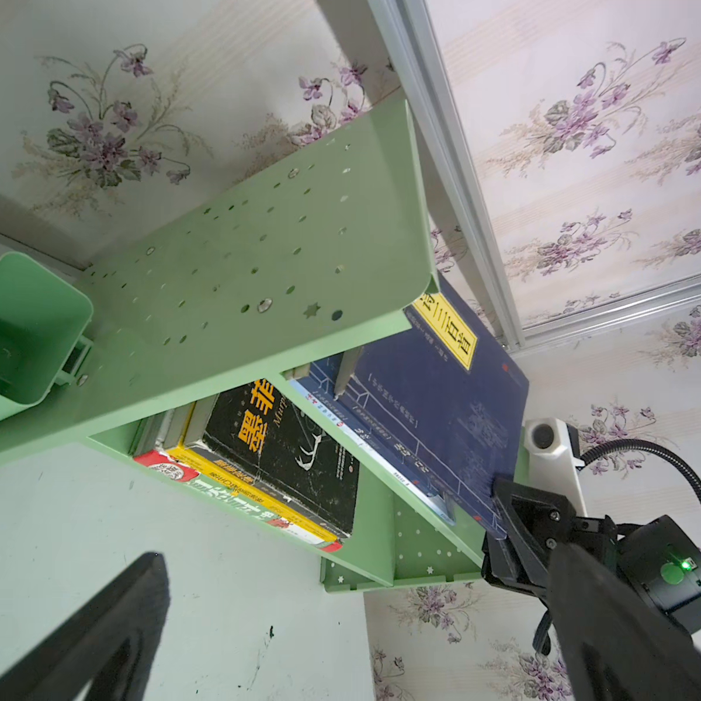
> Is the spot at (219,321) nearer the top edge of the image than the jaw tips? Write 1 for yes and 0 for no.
1.
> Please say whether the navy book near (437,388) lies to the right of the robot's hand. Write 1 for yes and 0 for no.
1
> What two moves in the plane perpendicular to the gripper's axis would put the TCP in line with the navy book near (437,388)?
0.057 m to the right; 0.063 m down.
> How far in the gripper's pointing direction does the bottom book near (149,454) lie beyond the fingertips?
0.143 m.
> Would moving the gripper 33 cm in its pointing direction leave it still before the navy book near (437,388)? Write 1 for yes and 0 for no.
0
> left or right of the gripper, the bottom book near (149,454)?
Left.
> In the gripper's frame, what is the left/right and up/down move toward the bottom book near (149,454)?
0.137 m to the left; 0.089 m down.
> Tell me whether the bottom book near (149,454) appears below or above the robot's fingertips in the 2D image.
Above.
